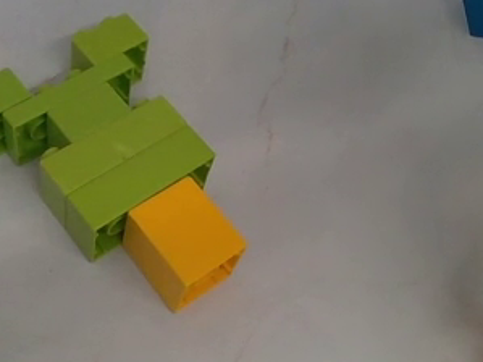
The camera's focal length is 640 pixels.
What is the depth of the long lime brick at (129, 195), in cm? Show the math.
True size: about 6.8 cm
Edge pixels: (72, 234), (206, 144)
Size in pixels = sqrt((206 - 72)^2 + (234 - 144)^2) = 161 px
Distance from the camera = focal length * true size / size in pixels = 640 * 6.8 / 161 = 27.0 cm
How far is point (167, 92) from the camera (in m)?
0.322
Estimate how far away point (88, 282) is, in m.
0.268
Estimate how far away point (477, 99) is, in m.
0.348
